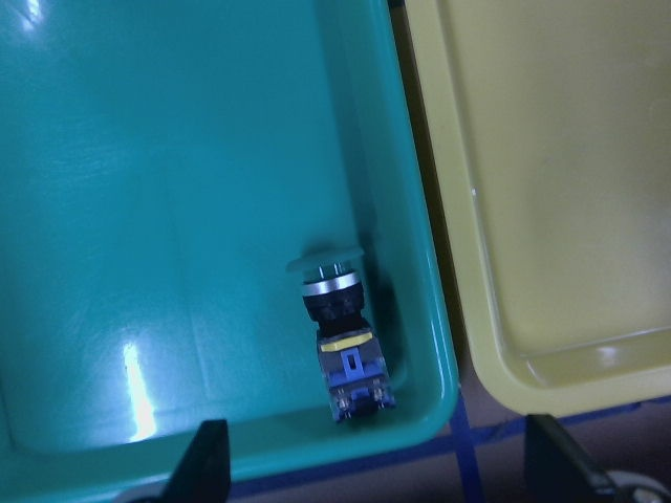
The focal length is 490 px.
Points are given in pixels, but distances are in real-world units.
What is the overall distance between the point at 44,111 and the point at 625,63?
0.993 feet

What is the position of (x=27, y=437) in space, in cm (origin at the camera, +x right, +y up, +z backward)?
(-16.0, -9.6, -25.1)

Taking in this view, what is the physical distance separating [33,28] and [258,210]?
0.148m

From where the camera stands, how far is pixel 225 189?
251 mm

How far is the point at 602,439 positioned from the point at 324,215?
0.192 metres

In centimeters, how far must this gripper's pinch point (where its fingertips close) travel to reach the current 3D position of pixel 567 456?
6.1

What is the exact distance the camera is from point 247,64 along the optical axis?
25.1 centimetres

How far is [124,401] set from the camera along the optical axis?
0.826 feet

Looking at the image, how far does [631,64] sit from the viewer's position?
0.255 metres

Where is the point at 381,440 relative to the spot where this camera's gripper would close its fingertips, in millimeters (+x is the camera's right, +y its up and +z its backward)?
(9, -33, -75)

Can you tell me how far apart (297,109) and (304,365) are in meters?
0.132

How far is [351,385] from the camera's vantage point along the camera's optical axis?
21.9 cm

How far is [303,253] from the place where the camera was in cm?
25.2

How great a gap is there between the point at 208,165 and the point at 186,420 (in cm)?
13.3

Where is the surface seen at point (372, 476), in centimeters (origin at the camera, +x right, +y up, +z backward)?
(1.9, -11.9, -25.8)

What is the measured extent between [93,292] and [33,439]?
8.3 cm

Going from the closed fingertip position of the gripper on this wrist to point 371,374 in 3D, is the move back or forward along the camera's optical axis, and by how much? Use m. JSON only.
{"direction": "forward", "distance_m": 0.060}

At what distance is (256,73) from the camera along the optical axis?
9.87 inches

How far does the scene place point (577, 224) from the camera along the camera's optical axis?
25.6cm

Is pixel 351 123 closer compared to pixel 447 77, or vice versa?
pixel 447 77

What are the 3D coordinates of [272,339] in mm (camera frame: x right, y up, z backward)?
(-34, -45, -253)

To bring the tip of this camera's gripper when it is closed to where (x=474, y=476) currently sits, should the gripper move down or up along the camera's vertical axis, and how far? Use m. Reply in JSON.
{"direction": "down", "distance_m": 0.062}

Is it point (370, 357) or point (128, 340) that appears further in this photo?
point (128, 340)

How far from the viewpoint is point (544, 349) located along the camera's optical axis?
256 millimetres

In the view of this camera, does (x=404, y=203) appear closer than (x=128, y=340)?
Yes
